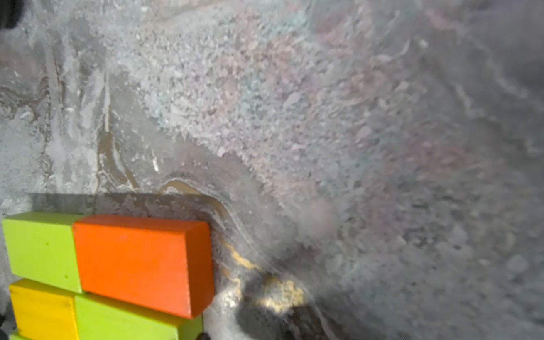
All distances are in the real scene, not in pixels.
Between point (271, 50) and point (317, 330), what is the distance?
8.2 centimetres

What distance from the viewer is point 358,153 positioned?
0.259 feet

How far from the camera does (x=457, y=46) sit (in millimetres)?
70

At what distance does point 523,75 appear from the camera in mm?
66

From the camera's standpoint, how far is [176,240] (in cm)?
8.3

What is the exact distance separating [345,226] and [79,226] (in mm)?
96

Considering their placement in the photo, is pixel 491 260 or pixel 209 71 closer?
pixel 491 260

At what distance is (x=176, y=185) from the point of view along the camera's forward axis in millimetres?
101

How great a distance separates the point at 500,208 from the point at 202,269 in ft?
0.271

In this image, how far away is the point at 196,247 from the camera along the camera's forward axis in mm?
88

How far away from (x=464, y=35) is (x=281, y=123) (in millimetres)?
46

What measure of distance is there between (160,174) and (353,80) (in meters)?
0.072

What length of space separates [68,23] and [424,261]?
151 mm

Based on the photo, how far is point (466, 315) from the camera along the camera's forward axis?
74mm

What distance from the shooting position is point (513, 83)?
2.64 inches

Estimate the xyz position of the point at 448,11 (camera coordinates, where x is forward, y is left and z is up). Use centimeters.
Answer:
(7.0, -4.0, 3.3)

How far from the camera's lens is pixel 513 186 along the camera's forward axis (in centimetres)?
6.8

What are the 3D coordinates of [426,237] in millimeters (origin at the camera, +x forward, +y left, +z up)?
(75, -40, -17)

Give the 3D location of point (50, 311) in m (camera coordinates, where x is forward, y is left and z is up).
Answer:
(0.110, 0.098, -0.058)

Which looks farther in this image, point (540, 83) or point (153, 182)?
point (153, 182)

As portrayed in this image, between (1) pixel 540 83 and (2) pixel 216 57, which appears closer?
(1) pixel 540 83
